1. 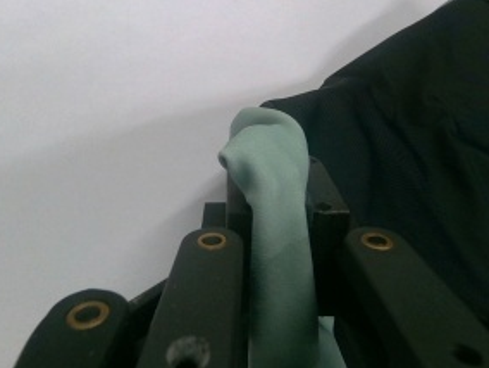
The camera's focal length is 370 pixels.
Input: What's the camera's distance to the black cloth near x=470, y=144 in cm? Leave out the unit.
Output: 19.6
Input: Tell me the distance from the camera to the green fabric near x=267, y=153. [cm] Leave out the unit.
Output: 9.5
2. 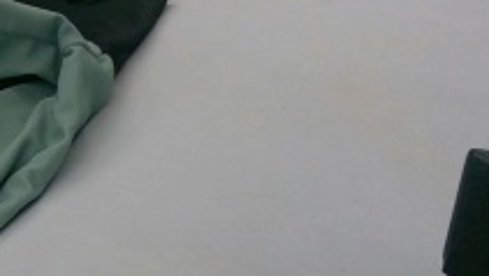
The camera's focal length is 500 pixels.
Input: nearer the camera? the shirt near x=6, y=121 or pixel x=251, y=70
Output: shirt near x=6, y=121
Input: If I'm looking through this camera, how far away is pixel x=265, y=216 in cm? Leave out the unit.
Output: 19.3
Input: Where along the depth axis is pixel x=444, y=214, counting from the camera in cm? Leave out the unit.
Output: 19.2
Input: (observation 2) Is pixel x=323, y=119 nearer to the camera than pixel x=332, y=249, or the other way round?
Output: pixel x=332, y=249
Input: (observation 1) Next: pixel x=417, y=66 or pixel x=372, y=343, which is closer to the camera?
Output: pixel x=372, y=343
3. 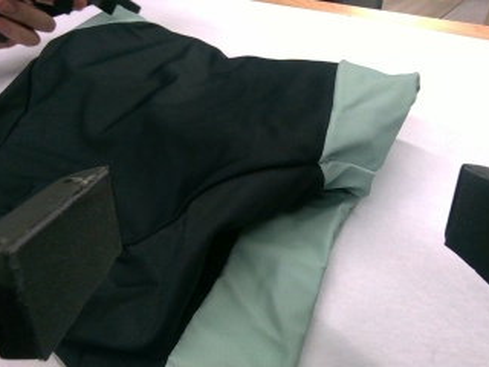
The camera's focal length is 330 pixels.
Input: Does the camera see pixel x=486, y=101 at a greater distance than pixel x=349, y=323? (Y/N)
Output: Y
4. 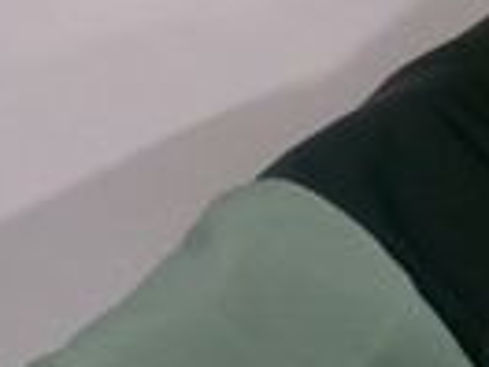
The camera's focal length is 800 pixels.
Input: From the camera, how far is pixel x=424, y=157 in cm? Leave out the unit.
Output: 18.7
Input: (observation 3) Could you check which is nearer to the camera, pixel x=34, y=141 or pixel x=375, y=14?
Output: pixel x=34, y=141
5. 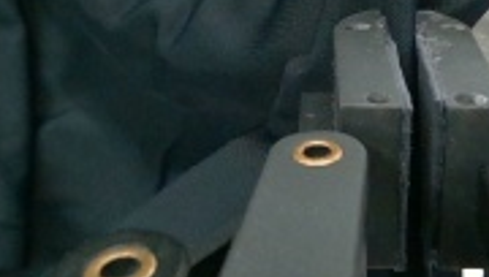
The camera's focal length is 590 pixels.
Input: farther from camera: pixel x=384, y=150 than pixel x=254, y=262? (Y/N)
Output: Y
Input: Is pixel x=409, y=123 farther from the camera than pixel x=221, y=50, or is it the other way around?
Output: pixel x=221, y=50
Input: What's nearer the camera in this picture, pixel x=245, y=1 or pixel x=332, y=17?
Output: pixel x=332, y=17
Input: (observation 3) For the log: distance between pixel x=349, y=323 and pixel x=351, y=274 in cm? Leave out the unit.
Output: 2.4
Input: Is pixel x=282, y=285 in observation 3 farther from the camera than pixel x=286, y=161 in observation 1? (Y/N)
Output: Y
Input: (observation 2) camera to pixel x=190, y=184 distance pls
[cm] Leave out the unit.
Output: 21.1
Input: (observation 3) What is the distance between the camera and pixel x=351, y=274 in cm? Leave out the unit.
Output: 15.9
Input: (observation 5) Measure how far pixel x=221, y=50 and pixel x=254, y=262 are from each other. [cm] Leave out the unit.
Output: 10.2
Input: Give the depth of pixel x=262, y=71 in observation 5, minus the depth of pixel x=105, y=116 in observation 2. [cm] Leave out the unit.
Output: -10.6
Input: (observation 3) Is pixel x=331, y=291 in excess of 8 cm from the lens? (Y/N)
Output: Y
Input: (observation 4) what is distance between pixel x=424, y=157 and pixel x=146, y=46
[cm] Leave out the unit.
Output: 6.7
